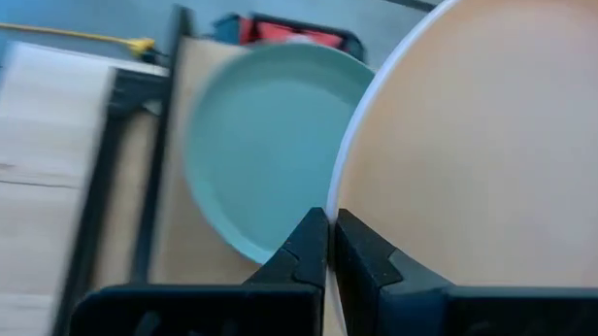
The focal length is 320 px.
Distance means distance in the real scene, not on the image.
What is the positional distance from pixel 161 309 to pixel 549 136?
16.4cm

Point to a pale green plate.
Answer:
(253, 156)

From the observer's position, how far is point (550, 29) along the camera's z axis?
0.12 metres

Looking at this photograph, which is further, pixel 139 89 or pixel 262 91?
pixel 139 89

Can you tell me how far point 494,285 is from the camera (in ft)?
0.45

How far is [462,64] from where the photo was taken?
0.12m

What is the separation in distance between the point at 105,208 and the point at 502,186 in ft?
1.20

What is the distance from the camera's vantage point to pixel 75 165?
1.138 feet

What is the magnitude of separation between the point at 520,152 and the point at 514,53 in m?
0.04

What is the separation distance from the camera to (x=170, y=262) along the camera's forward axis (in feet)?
1.13

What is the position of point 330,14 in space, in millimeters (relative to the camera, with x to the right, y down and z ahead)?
(168, -816, 1661)

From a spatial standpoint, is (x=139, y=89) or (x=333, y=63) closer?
(x=333, y=63)

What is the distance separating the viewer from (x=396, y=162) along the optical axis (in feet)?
0.40

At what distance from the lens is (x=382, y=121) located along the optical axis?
0.12m

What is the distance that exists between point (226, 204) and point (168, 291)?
0.20 meters

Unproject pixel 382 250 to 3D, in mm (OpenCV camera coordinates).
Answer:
(20, 19, 74)

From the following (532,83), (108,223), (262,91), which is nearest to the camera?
(532,83)

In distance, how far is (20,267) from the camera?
0.31 m
